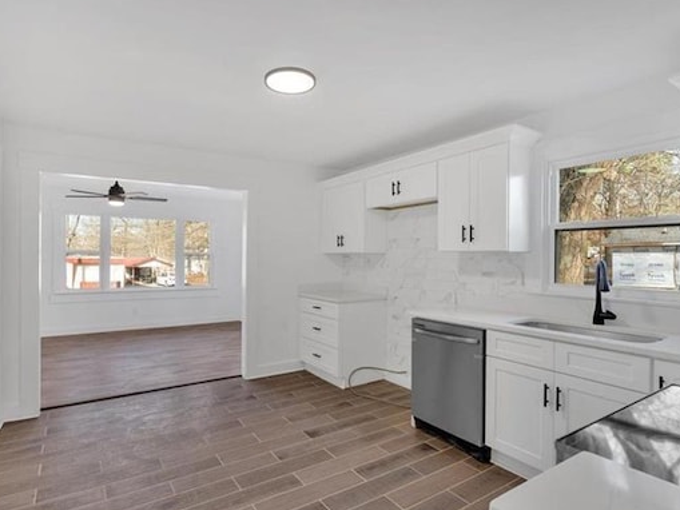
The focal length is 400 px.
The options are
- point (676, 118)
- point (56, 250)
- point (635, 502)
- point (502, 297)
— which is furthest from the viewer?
point (56, 250)

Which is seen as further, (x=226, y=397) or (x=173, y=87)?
(x=226, y=397)

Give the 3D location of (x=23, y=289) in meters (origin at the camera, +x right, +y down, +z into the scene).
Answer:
(-2.71, 0.29, 3.20)

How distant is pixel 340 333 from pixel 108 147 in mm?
2889

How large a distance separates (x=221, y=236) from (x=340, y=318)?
16.0 ft

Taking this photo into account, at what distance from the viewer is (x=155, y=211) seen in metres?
7.34

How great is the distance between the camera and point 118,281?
710cm

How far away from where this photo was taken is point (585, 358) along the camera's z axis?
230cm

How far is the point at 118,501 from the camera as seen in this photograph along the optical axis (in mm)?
2122

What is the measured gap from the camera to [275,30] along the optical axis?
1.96 meters

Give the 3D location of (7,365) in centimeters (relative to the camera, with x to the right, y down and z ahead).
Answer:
(-277, 92, 309)

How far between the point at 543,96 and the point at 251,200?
291cm

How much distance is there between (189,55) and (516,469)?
3.20 meters

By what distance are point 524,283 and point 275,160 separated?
9.50 feet

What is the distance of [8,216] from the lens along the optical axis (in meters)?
3.13

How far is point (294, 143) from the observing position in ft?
12.8

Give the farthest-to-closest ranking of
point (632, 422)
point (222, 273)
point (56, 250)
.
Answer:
point (222, 273) → point (56, 250) → point (632, 422)

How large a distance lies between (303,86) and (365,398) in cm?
285

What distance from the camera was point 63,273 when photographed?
6.58 metres

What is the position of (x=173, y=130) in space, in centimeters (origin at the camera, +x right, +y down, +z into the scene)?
(-148, -110, 343)

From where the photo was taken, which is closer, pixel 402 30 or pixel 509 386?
pixel 402 30

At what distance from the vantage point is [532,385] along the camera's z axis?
8.26ft

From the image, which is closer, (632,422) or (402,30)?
(632,422)
